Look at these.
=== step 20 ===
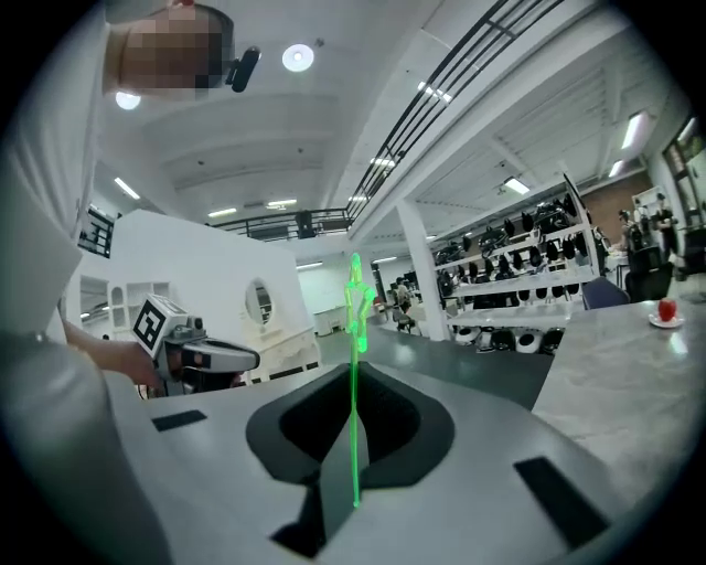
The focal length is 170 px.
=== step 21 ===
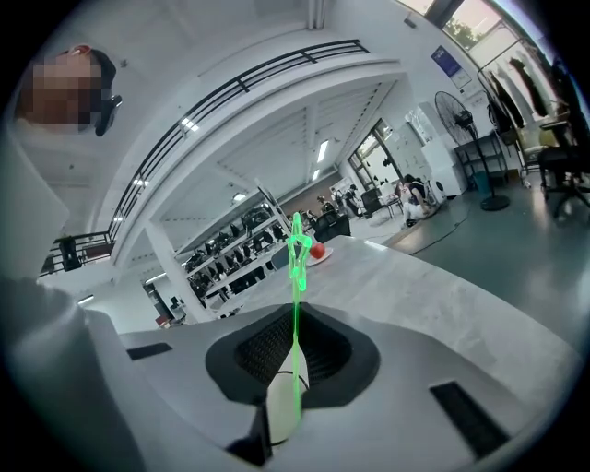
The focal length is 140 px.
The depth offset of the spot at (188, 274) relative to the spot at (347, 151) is -258 cm.
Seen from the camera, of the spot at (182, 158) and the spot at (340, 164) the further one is the spot at (340, 164).
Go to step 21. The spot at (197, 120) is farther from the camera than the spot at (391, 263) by 138 cm.
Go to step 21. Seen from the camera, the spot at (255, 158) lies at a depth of 276 cm.
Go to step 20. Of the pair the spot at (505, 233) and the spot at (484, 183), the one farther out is the spot at (484, 183).
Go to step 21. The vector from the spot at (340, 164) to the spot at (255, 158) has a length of 336 cm.
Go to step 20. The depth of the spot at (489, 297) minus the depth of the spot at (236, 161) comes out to -147 cm.
